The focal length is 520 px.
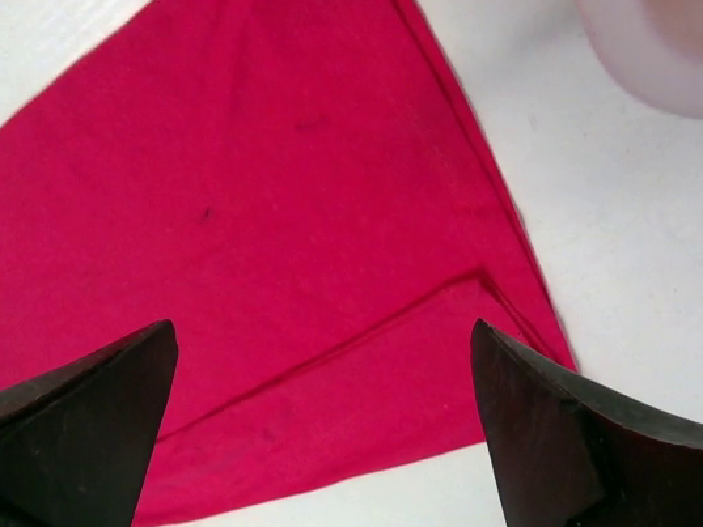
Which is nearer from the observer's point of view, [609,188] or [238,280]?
[609,188]

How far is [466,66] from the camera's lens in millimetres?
234

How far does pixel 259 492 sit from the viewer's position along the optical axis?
0.419 metres

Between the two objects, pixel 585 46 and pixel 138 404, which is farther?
pixel 585 46

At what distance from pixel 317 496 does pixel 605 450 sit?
1.273ft

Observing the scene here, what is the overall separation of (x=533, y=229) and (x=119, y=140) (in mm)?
227

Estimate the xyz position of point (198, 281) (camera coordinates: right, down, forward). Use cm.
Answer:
(-9.6, 1.2, 32.0)

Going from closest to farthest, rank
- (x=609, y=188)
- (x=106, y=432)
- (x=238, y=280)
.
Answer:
(x=106, y=432)
(x=609, y=188)
(x=238, y=280)

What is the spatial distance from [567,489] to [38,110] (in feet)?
1.003

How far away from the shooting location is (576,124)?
24.0 centimetres

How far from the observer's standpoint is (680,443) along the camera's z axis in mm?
66

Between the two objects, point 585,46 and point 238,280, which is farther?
point 238,280

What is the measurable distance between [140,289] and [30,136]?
109mm

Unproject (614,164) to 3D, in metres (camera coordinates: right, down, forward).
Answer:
(0.125, -0.047, 0.247)

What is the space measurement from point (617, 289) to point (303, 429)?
0.229 meters

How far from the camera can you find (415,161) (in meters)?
0.260

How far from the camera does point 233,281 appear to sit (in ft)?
1.035

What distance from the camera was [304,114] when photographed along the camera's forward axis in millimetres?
256

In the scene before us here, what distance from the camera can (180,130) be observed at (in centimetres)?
27.0

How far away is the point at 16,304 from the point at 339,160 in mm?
260

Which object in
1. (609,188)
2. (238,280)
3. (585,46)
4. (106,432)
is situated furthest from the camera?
(238,280)

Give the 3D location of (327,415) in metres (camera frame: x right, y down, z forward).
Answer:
(-0.017, 0.107, 0.362)

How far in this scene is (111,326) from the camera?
0.351 m
